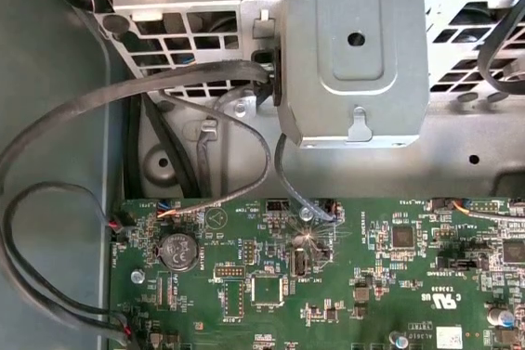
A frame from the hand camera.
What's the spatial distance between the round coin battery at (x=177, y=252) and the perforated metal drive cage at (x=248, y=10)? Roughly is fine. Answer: 12 centimeters.
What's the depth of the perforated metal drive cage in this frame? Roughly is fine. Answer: 14 centimeters.
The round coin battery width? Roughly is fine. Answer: 2 centimeters.
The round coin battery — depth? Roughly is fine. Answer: 20 centimeters.
